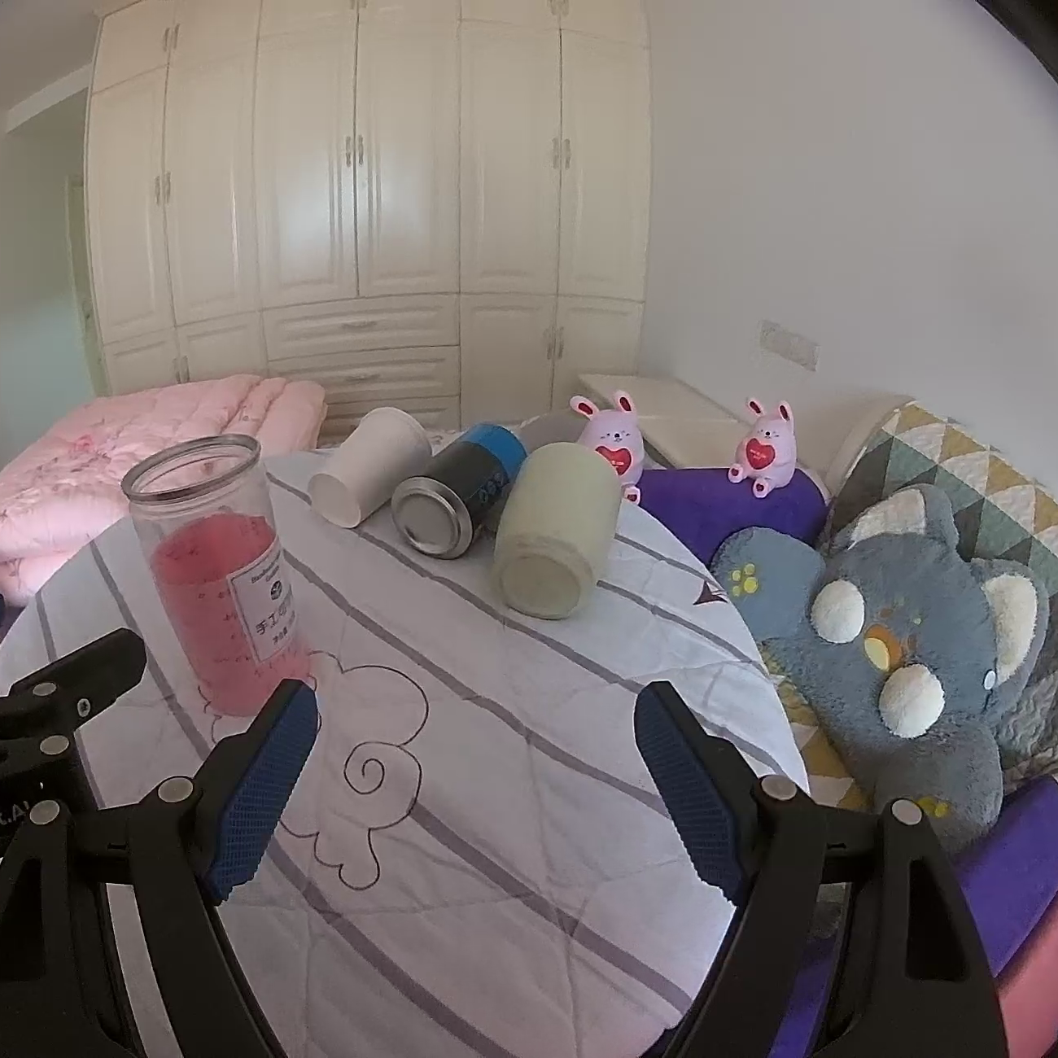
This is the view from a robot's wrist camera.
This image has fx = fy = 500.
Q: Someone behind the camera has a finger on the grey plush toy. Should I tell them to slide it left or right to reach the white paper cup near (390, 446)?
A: left
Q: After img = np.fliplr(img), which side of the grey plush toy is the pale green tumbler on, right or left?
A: right
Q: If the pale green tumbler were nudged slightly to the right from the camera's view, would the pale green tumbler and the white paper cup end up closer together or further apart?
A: further apart
